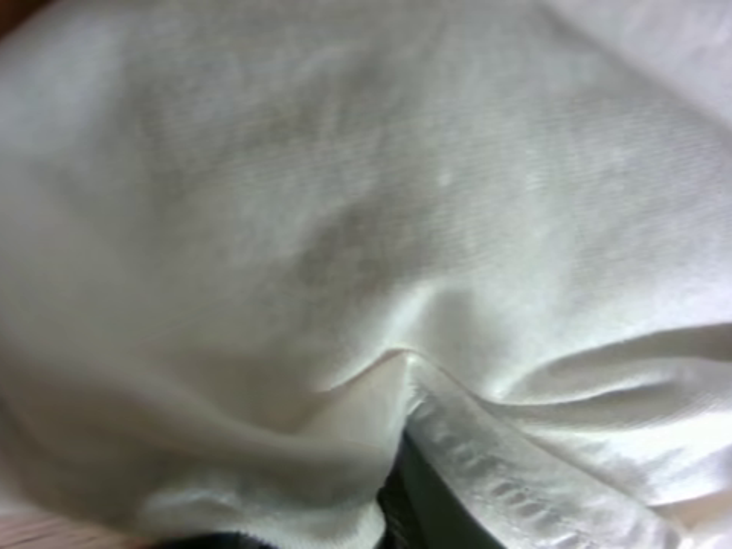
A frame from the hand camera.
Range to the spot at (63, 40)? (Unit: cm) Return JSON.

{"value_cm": 6.3}

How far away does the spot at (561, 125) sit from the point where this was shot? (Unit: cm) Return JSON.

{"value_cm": 8.8}

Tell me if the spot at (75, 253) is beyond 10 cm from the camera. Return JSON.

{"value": false}

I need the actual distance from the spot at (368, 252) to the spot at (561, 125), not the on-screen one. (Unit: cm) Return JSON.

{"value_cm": 4.1}

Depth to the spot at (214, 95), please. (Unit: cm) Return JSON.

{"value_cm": 7.0}

